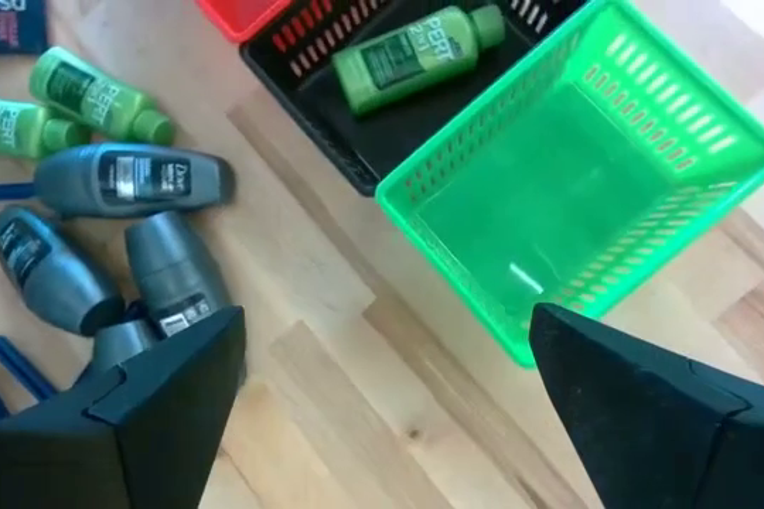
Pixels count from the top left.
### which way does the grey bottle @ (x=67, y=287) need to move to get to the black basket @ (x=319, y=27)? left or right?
right

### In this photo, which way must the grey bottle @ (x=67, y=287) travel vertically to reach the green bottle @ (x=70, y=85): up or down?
up

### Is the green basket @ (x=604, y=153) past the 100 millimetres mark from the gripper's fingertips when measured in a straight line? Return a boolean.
true

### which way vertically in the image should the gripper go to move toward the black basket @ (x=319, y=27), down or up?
up

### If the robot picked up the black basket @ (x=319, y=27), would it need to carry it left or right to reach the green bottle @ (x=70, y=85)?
left

